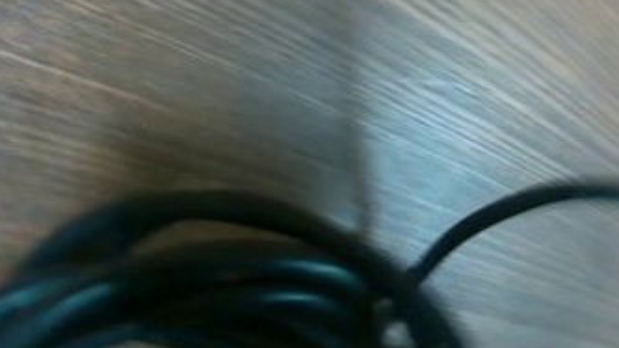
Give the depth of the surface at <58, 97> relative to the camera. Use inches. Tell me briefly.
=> Around 5.0 in.
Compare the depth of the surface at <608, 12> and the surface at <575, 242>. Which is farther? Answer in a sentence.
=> My answer is the surface at <575, 242>.
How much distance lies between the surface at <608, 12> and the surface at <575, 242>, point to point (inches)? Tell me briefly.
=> Somewhere around 3.6 in.
